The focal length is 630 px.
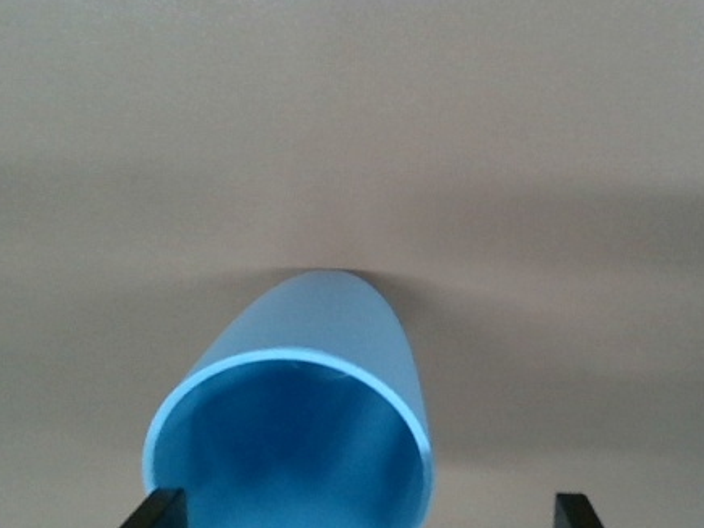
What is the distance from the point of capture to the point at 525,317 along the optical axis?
0.26 meters

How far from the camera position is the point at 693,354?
25.4 centimetres

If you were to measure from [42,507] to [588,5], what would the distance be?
33.4 cm

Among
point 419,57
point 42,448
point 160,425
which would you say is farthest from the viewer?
point 42,448

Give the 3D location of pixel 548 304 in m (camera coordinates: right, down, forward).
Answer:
(0.082, 0.017, 0.255)

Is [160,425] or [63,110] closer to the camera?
[160,425]

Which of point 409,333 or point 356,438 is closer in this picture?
point 356,438

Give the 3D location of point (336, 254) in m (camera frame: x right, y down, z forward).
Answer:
(-0.006, -0.004, 0.260)

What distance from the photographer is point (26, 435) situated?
0.31 meters

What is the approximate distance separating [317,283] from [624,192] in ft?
0.41

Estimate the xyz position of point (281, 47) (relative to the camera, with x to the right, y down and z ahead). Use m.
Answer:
(-0.026, -0.080, 0.238)

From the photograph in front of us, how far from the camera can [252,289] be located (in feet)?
0.88

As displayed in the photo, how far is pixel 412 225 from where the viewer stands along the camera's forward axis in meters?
0.25

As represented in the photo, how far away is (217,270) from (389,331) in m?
0.09

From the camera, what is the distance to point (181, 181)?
259 mm

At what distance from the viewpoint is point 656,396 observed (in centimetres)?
26.3

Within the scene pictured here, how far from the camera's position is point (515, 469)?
282mm

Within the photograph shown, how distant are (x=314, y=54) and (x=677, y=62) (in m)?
0.14

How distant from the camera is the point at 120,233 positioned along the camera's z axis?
0.881 ft

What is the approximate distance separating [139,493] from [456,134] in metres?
0.23

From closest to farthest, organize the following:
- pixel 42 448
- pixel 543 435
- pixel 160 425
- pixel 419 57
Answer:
1. pixel 160 425
2. pixel 419 57
3. pixel 543 435
4. pixel 42 448

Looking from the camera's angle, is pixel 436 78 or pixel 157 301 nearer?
pixel 436 78
